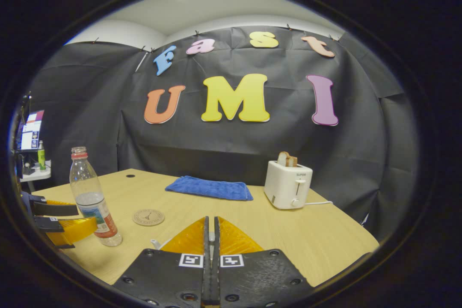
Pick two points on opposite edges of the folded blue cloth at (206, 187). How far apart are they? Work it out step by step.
Actual size ~ 36.0 cm
Edge pixels: (171, 183), (250, 193)
Apparent size = sqrt((250 - 171)**2 + (193 - 183)**2) = 80 px
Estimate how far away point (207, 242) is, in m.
0.09
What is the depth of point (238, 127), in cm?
65.3
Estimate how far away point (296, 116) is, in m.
0.52
